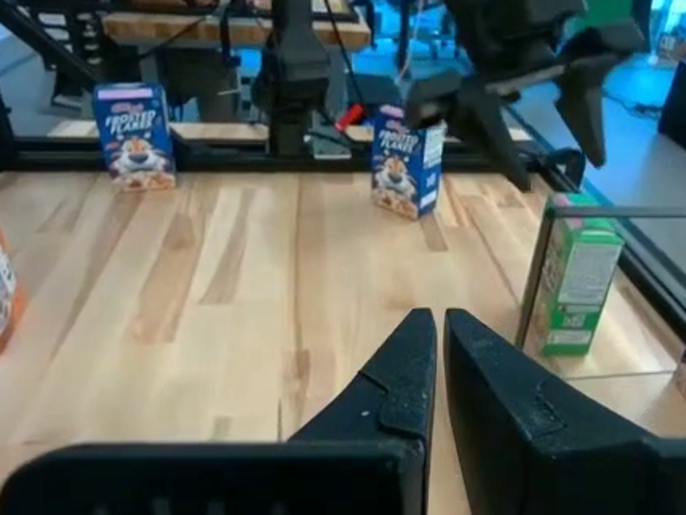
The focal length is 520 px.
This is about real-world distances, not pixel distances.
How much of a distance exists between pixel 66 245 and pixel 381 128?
354 millimetres

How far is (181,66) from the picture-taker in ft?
5.623

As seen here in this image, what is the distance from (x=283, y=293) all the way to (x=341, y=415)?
1.448ft

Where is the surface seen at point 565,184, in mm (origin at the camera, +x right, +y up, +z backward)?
(304, 100, -687)

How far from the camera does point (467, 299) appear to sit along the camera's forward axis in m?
0.498

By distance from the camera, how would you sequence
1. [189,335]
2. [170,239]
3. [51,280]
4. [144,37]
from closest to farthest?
[189,335], [51,280], [170,239], [144,37]

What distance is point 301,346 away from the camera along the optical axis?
1.458 feet

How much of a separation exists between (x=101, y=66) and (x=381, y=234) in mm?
1452

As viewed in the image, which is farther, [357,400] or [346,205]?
[346,205]

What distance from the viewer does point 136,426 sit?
0.378 m

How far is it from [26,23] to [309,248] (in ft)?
1.339

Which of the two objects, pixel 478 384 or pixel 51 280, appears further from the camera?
pixel 51 280

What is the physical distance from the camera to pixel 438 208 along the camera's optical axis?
2.128ft

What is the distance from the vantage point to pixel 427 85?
1.145ft

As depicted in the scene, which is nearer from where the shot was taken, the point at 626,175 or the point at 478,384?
the point at 478,384

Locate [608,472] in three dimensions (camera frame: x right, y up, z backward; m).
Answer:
(0.021, -0.017, -0.039)

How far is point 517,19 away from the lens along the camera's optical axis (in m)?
0.336

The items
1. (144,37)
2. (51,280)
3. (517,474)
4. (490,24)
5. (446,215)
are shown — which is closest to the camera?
(517,474)

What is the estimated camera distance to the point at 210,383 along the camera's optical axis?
1.348 feet

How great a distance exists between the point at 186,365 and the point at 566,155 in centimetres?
58.7

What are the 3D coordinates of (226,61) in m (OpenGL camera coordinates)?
(-0.368, 0.627, -1.707)

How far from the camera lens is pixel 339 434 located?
0.198 feet

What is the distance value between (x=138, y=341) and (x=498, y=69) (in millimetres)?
354
